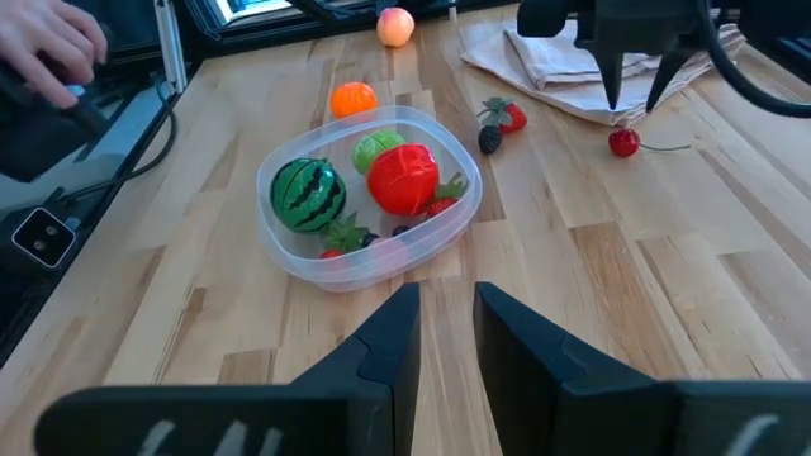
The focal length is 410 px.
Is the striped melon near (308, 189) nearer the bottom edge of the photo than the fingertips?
No.

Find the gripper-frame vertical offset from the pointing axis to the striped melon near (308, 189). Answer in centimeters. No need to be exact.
Go 2 cm down.

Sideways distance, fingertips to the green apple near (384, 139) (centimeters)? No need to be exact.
Best guess: 4 cm left.

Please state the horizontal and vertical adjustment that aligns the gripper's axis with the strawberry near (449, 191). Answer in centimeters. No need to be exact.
Shift 2 cm right and 3 cm down.

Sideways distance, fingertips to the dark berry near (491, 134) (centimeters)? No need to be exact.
Best guess: 6 cm right.

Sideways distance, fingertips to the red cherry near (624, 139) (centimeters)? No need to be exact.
Best guess: 17 cm right.

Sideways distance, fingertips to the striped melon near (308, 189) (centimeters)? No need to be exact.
Best guess: 9 cm left.

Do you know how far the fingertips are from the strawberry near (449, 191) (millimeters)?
About 212 mm from the strawberry near (449, 191).

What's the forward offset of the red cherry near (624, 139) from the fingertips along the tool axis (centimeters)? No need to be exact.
26 cm in the pointing direction.

